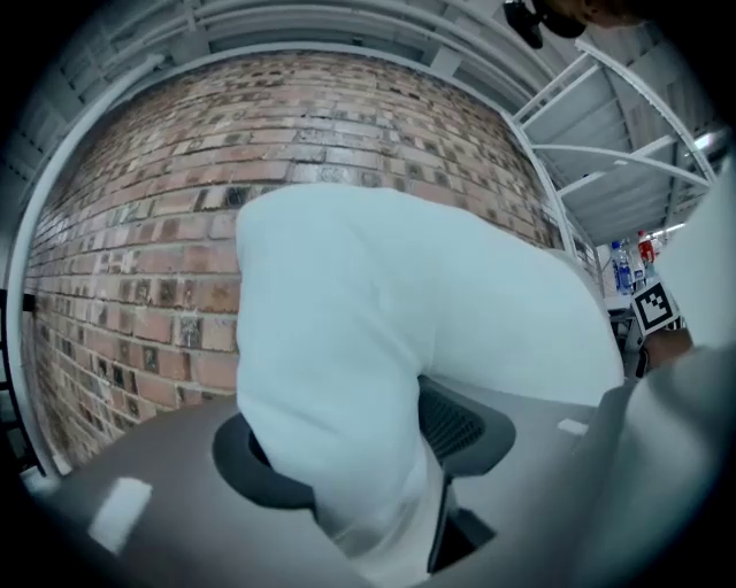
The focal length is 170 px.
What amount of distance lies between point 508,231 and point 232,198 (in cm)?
65.4

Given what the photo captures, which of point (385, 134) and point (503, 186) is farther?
point (503, 186)

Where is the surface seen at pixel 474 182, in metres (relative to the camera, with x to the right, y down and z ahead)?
(0.298, -0.307, 0.390)

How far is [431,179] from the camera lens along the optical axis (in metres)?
0.348

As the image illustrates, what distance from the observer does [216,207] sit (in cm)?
23.2

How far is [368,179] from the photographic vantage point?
30.8cm

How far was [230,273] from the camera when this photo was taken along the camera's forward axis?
8.88 inches

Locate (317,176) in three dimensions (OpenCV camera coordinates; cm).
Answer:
(-9.3, -21.9, 28.5)

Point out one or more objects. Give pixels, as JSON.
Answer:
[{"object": "cushion", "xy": [391, 310]}]

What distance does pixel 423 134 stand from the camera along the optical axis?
1.249 ft

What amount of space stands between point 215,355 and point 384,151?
0.516 metres

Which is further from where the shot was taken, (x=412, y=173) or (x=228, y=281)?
(x=412, y=173)

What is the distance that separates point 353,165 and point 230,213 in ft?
0.819

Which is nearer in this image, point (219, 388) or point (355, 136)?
point (219, 388)

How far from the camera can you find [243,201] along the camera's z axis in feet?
0.805

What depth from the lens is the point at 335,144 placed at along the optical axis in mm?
307

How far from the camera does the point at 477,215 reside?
366mm

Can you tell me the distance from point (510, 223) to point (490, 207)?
8.6cm
